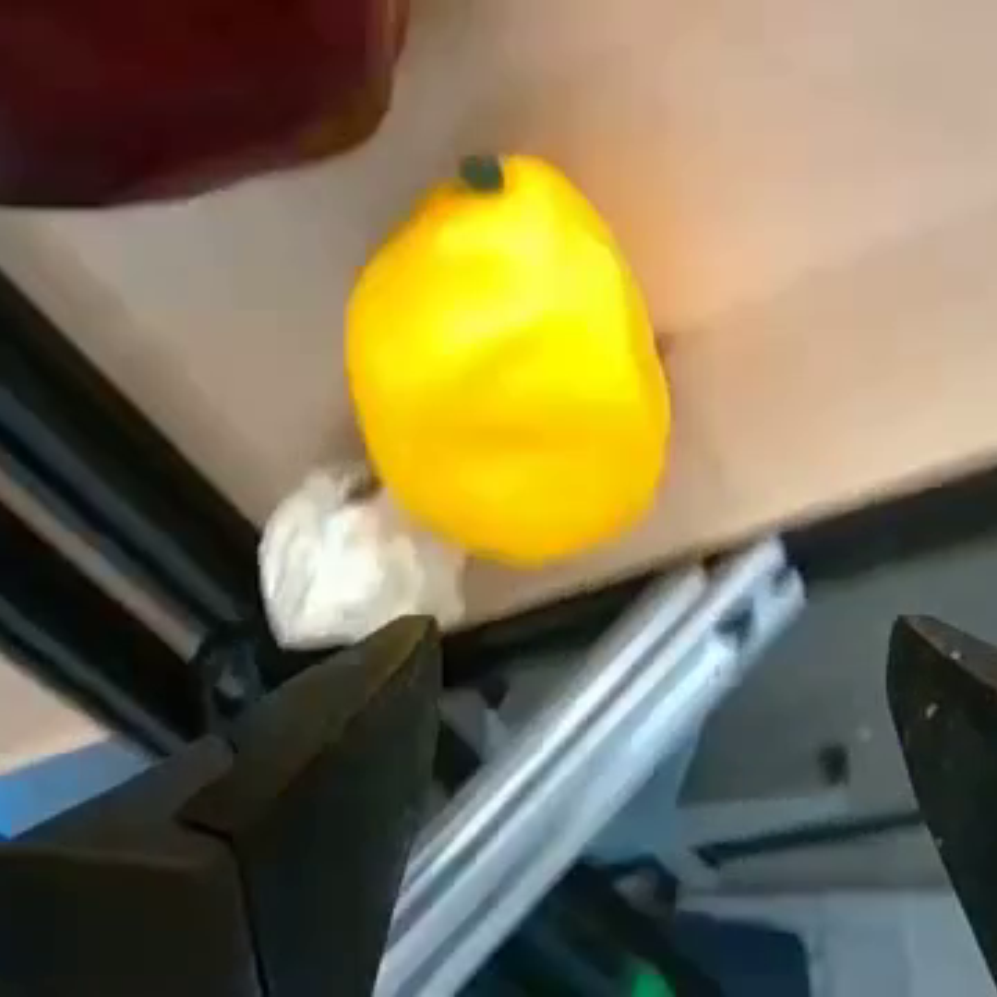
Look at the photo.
(1) To keep a tool well away from the white garlic bulb at x=358, y=563, on which side of the yellow fruit at x=508, y=361 should it wait, right or left in the image?
Solution: Right.
(2) If you extend the line from the yellow fruit at x=508, y=361 through the white garlic bulb at x=358, y=563 beyond the white garlic bulb at x=358, y=563, does it keep heading left or right horizontally?
Solution: Left.
